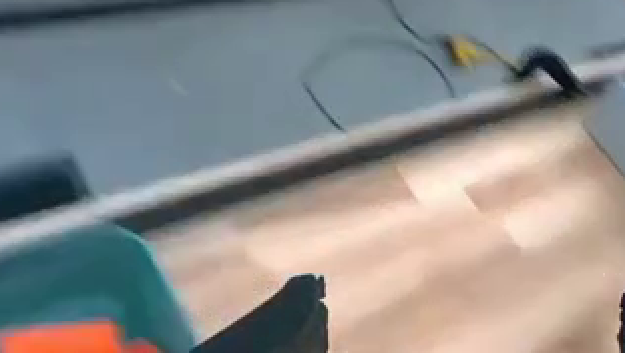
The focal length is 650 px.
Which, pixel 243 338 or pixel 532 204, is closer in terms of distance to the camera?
pixel 243 338

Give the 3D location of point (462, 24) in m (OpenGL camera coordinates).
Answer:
(0.515, 0.517, -2.161)

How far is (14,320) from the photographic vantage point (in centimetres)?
45.6

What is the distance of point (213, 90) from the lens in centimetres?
173.6

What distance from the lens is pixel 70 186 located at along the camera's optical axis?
2.884 feet

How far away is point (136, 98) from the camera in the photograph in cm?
166.9

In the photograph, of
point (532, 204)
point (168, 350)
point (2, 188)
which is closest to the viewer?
point (168, 350)

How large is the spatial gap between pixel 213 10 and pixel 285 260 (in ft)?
4.904

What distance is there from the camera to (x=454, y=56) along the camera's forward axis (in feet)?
6.746

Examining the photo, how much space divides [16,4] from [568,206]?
5.109ft

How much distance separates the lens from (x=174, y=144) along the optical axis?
161.1cm

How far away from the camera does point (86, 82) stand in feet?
5.458

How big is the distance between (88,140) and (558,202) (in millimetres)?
1197

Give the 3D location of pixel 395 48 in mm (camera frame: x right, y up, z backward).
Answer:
(262, 397, -2007)

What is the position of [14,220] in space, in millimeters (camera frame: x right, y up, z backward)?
(-348, -53, -830)

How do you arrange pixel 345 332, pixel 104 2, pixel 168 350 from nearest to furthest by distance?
pixel 168 350 → pixel 345 332 → pixel 104 2

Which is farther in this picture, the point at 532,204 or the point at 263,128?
the point at 263,128

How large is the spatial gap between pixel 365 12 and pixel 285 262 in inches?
65.29

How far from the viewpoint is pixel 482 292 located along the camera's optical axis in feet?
1.848

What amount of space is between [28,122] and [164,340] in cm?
126.1

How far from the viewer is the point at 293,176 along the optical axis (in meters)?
0.579

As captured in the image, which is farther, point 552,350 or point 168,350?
point 552,350

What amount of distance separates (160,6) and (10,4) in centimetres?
35.5
